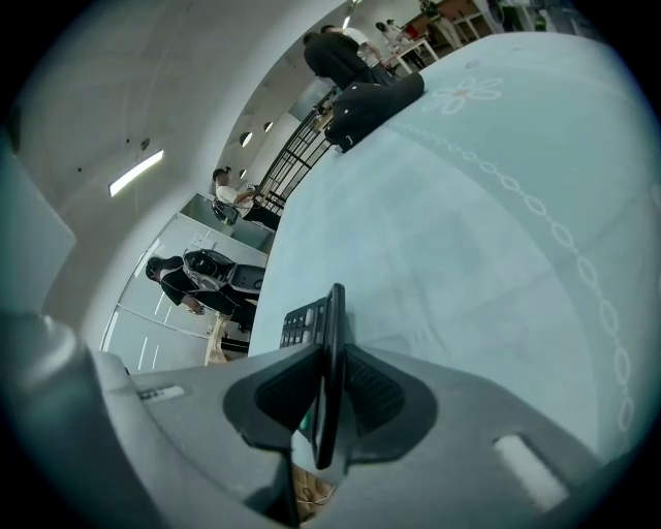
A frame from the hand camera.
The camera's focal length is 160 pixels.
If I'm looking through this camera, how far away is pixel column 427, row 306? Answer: 96 millimetres
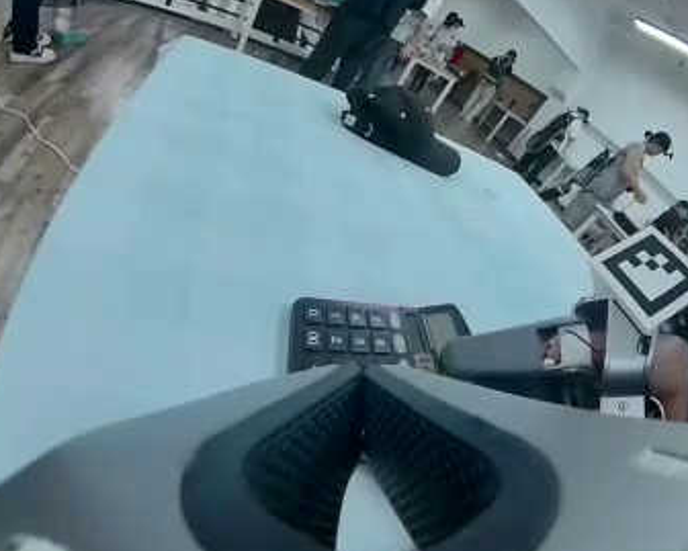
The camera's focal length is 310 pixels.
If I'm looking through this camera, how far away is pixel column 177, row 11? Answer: 2256 millimetres
